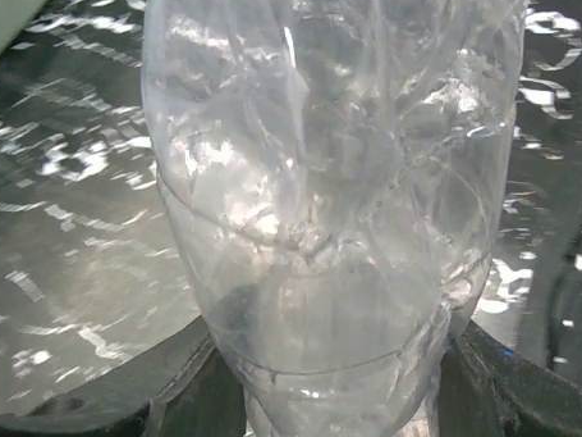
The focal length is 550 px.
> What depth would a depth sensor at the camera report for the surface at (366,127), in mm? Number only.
77
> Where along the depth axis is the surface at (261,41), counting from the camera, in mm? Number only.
74
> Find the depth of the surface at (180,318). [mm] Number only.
365
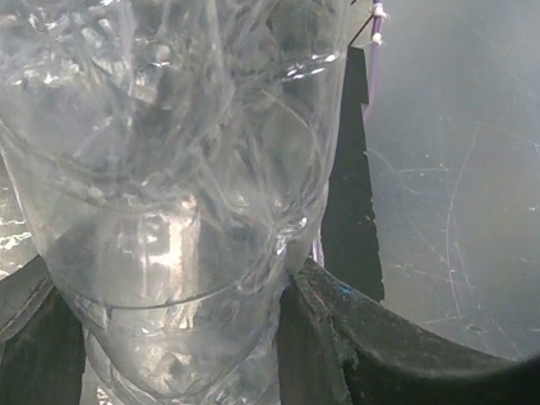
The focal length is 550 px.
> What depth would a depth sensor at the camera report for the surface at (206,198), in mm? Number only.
83
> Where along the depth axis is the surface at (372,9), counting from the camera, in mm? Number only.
563
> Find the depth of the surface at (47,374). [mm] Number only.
91
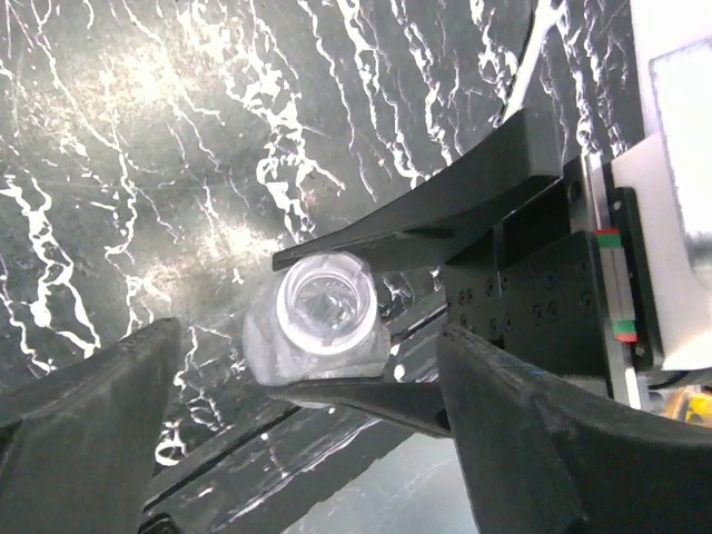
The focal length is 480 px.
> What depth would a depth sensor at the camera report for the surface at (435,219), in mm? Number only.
166
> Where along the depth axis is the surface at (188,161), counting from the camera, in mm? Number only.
390
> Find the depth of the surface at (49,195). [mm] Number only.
341
